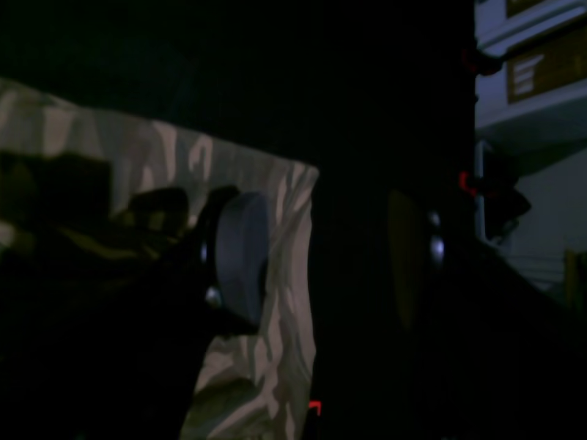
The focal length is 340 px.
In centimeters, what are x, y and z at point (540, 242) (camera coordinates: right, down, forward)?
(102.9, 9.4, 130.1)

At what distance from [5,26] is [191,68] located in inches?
3.90

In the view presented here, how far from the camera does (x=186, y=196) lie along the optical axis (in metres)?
0.232

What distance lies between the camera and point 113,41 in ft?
0.701

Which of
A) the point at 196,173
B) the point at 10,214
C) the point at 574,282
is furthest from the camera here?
the point at 574,282

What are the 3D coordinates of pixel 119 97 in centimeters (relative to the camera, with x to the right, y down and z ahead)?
(-10.4, -7.4, 21.2)

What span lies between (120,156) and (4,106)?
5.3cm

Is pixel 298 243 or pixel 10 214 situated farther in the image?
pixel 298 243

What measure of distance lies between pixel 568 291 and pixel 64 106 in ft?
4.539

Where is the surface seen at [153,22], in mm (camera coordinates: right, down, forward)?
(-92, -131, 231)

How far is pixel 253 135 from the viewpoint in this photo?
0.909ft

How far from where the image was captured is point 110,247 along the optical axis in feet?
0.656

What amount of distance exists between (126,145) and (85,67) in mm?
48

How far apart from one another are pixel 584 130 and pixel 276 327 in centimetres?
151.6

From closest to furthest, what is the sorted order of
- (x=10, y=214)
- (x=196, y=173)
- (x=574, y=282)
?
(x=10, y=214), (x=196, y=173), (x=574, y=282)

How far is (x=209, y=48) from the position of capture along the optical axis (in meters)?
0.257

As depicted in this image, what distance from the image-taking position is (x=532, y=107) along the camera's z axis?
3.833ft

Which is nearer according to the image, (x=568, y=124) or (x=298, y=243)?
(x=298, y=243)

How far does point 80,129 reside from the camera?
0.193 metres

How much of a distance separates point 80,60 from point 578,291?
1381mm

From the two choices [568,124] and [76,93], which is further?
[568,124]

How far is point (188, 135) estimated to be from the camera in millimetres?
236

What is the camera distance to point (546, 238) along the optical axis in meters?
1.284
